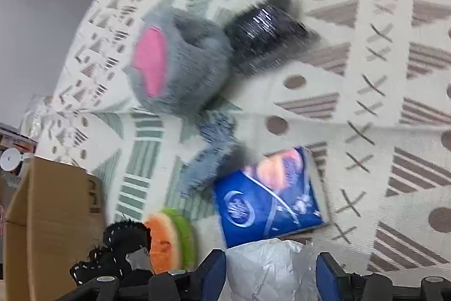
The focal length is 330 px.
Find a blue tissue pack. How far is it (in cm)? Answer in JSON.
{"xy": [270, 196], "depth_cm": 20.5}
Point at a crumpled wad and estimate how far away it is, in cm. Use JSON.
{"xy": [272, 287], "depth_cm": 12.8}
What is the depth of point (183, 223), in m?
0.246
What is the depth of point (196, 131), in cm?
27.7
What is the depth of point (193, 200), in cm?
26.5
